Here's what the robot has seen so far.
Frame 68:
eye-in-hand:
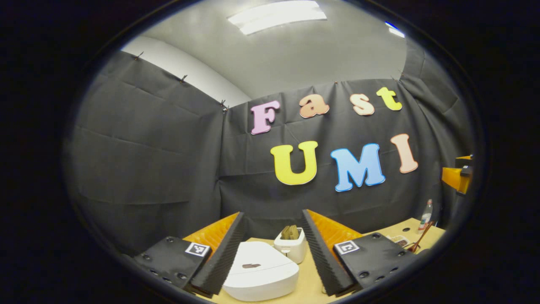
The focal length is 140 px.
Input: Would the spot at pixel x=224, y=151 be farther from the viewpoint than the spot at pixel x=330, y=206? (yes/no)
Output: Yes
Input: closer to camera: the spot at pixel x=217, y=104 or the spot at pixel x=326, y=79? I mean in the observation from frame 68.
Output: The spot at pixel x=217, y=104
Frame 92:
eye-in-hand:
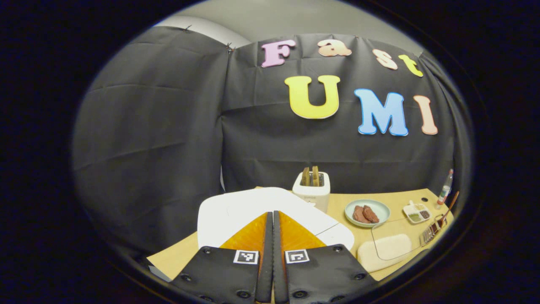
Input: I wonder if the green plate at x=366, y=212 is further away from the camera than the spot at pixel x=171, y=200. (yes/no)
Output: No
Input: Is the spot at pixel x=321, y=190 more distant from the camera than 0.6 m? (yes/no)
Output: No
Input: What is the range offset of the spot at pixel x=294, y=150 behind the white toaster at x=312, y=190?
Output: ~0.37 m
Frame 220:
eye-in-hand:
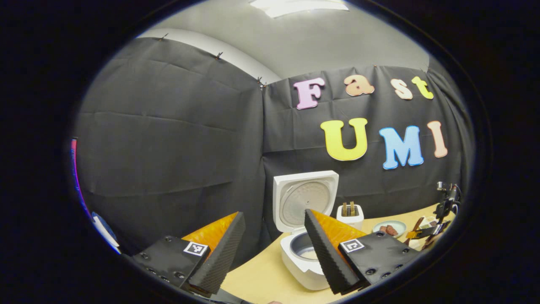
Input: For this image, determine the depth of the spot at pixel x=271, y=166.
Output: ~1.15 m
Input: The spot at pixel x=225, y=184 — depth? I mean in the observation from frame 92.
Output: ~1.07 m
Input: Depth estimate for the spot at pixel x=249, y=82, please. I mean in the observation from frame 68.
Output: ~2.71 m
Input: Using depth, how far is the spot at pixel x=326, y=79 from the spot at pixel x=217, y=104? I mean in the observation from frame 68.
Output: ~2.20 m
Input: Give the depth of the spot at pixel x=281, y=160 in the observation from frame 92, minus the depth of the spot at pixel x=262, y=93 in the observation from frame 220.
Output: -0.51 m
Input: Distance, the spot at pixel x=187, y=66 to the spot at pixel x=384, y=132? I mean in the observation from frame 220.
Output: ~1.43 m
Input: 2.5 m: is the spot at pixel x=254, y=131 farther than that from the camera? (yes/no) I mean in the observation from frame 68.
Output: No
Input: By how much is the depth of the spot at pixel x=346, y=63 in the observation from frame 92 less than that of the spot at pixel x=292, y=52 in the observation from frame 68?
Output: 1.15 m
